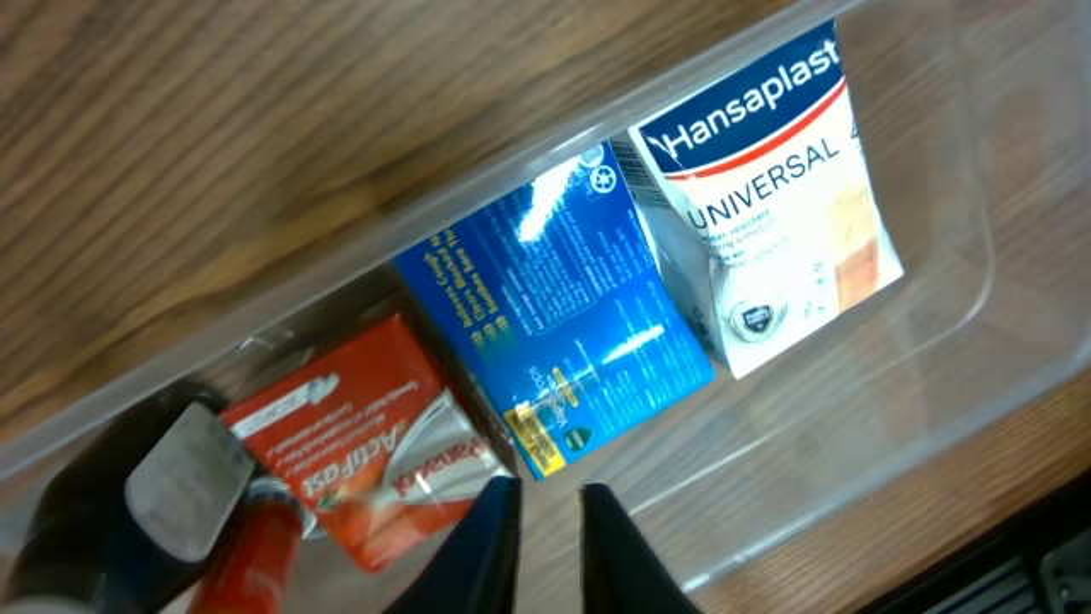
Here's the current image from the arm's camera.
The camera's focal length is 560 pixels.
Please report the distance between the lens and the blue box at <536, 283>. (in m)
0.188 meters
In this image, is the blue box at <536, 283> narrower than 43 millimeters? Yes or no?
no
